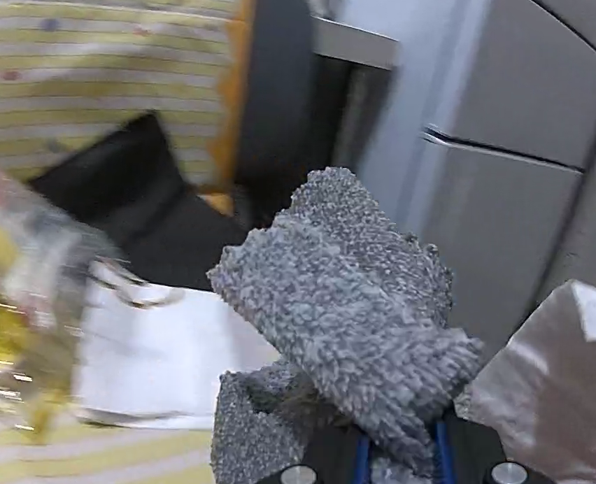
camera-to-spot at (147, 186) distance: 16 in.
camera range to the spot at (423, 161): 25 in.
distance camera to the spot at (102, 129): 16 in.
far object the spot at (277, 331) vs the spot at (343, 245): The spot at (343, 245).
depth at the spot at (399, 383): 4 in.
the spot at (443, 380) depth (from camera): 4 in.
